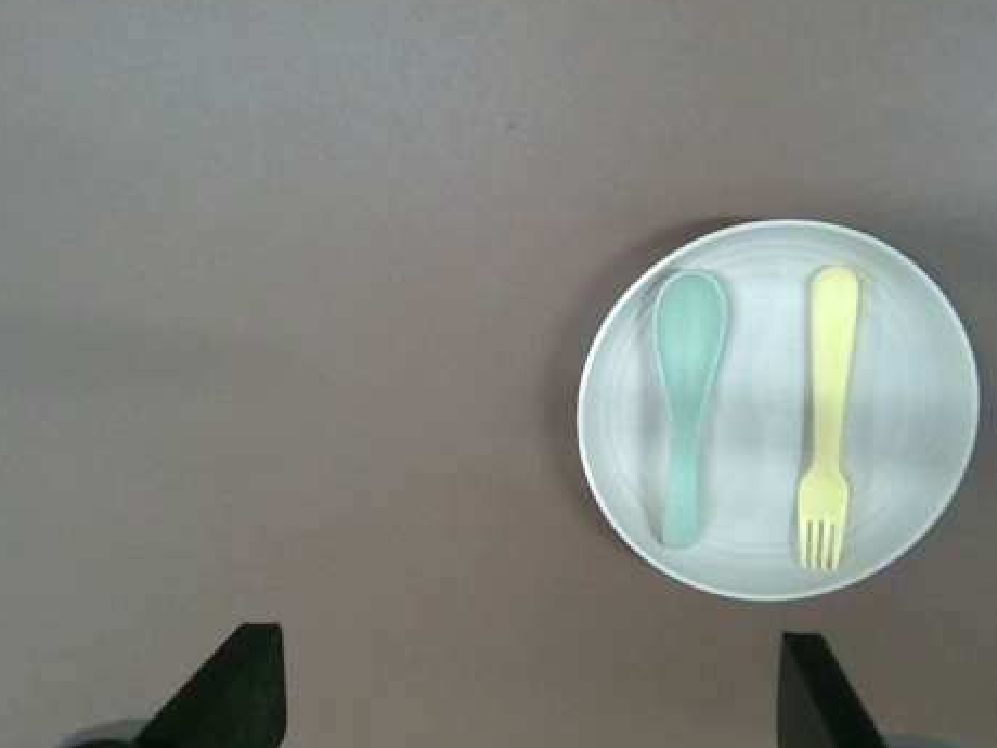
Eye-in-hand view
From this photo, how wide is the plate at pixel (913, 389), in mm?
I'd put it at 199 mm.
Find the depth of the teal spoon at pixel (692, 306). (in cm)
41.5 cm or so.
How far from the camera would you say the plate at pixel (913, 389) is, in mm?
Estimated at 432 mm.
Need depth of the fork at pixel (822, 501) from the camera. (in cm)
44.5 cm or so.
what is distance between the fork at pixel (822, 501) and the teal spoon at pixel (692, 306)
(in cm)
12.9 cm
